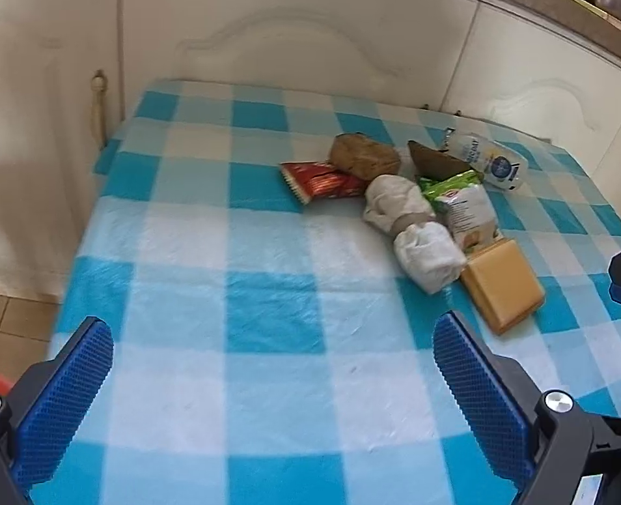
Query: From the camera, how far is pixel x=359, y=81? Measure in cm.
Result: 44.5 centimeters.
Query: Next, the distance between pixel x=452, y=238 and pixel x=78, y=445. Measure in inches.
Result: 10.6 inches.
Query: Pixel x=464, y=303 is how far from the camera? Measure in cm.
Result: 26.8 centimeters.
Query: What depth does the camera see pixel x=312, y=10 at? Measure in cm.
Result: 37.0 centimeters.
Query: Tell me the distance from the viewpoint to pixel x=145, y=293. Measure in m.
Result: 0.217 meters.
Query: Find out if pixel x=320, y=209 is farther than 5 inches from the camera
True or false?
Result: True.
